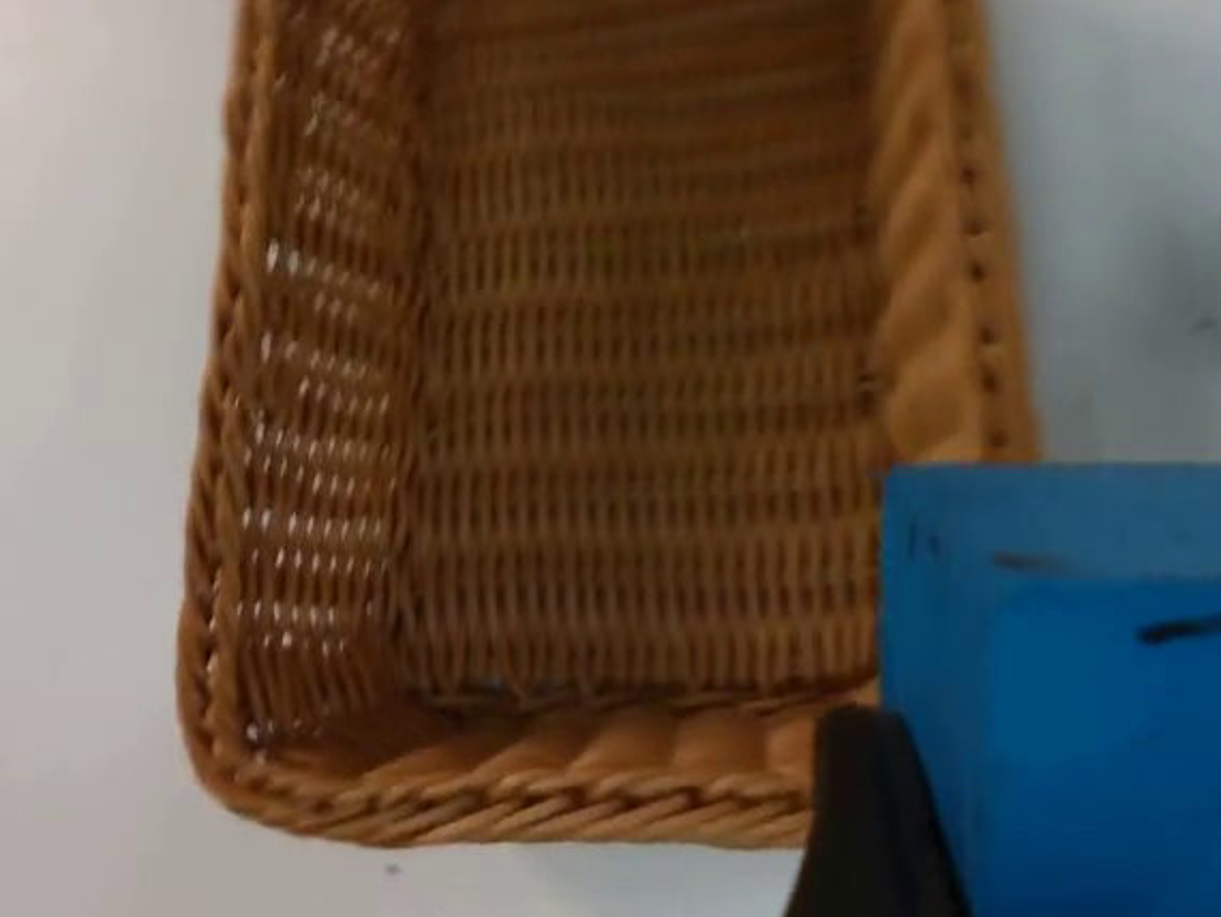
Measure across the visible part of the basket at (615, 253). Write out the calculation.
True size ~ 19.3 cm
Opposite edges: (206, 370), (1022, 370)
Size in the image = 1022 - 206 = 816 px
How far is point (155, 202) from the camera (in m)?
0.419
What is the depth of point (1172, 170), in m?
0.356
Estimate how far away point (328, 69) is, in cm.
36.6
